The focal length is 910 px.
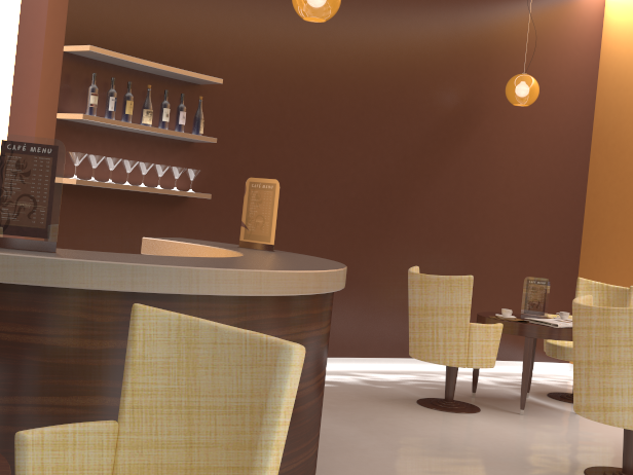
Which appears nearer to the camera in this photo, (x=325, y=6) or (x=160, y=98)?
(x=325, y=6)

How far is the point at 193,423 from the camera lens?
104 inches

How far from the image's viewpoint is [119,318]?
3.22m

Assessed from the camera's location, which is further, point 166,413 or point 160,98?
point 160,98

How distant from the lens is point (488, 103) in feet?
28.6

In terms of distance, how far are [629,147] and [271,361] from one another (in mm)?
7135

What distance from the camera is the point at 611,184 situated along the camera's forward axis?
8948 millimetres

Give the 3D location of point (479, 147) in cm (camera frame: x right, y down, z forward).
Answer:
(155, -86, 871)

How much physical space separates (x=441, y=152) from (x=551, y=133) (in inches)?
51.4

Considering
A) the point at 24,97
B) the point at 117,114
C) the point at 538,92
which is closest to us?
the point at 117,114

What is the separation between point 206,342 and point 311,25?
5421mm

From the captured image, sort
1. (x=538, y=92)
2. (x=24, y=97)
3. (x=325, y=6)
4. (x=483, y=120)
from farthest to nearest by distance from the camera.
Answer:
(x=483, y=120), (x=538, y=92), (x=24, y=97), (x=325, y=6)

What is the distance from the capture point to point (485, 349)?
6.63m

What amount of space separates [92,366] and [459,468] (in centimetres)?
268

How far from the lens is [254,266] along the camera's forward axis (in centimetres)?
368

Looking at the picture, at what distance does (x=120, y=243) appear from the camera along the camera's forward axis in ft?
21.4

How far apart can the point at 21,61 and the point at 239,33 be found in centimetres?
174

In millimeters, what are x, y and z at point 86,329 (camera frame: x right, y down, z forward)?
(-804, 321, 3179)

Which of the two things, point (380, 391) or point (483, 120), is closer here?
point (380, 391)

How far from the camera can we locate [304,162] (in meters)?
7.72

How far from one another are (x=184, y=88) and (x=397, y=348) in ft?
10.4

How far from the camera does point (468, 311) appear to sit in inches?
258

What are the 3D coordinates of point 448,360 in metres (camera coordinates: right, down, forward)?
(0.95, 0.88, 6.61)
